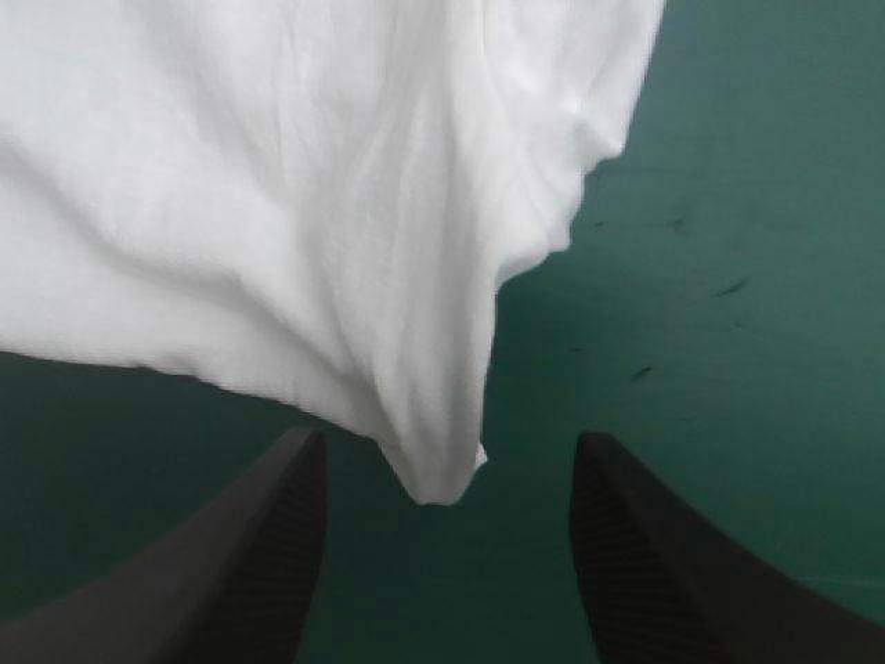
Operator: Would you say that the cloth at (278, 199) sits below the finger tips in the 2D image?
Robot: No.
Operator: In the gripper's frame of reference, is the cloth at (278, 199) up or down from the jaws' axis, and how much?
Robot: 36 mm up.
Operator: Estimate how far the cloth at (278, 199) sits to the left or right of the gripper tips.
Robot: 42 mm to the left.
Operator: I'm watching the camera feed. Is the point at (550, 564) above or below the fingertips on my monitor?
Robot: Below.
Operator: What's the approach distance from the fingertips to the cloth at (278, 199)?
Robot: 66 mm.
